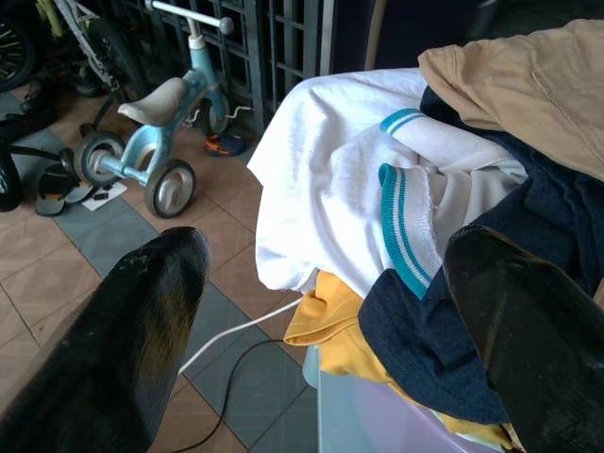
- Who is nearer to the camera, the surface at 237,215 or the navy garment near 444,322? Reply in plain English.
- Weighing the surface at 237,215 against the navy garment near 444,322 for camera distance, the nearer is the navy garment near 444,322.
- Depth reading at the surface at 17,349 in metres? Reply in plain English.
- In this image, the depth of the surface at 17,349 is roughly 0.875 m.
- Judging from the image, how far is the surface at 237,215 from the navy garment near 444,322 in metres? Reply in plain English.
- Straight-line distance, the surface at 237,215 to the navy garment near 444,322: 0.915 m.
- Which object, the surface at 32,267 or the surface at 289,260, has more distance to the camera? Reply in plain English.
- For the surface at 32,267 versus the surface at 289,260, the deeper object is the surface at 32,267.
- Estimate how far from the lens the surface at 555,407 is. [metres] Reply in plain English.
- The surface at 555,407 has a depth from the camera of 0.062 m.
